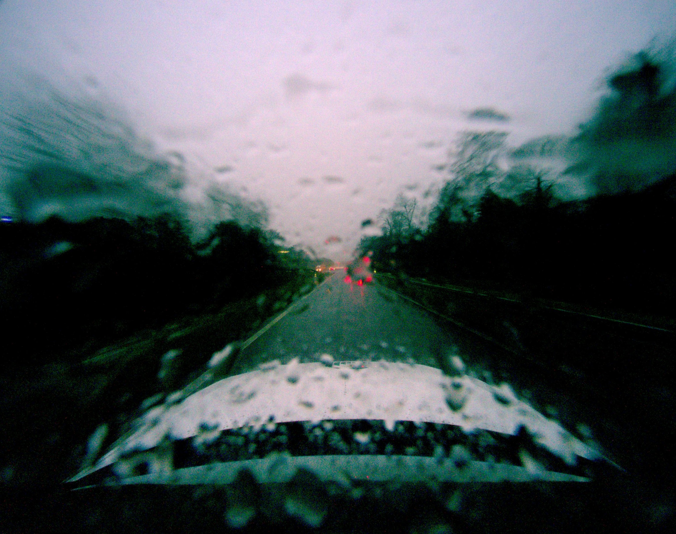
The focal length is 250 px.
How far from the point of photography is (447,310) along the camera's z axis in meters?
8.85

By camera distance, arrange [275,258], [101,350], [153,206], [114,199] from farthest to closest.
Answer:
[275,258] → [153,206] → [114,199] → [101,350]

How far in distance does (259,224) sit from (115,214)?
1244 cm

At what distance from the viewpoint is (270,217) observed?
2047cm

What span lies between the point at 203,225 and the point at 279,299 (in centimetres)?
653

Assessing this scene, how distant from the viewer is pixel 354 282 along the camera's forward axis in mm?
27477

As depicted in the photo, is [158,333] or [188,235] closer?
[158,333]

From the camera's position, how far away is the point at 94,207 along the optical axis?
8.50 meters

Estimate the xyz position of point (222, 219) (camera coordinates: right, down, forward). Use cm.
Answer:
(-797, -297, 1671)

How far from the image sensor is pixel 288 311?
891 cm

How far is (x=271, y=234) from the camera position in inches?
879

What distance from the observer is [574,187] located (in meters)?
12.4

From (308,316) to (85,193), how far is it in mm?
8279

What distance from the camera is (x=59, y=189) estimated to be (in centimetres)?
792

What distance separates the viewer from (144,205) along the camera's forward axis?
34.9 feet

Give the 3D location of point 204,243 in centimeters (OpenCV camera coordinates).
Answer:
(-783, -124, 1434)

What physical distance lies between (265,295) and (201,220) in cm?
544

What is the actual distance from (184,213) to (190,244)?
140cm

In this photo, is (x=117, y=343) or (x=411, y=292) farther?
(x=411, y=292)

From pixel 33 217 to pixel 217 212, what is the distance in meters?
8.94

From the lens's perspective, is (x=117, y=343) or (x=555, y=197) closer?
(x=117, y=343)

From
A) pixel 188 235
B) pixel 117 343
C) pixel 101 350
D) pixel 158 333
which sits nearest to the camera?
pixel 101 350

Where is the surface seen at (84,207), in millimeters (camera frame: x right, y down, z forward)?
(-8211, -1806, 8033)
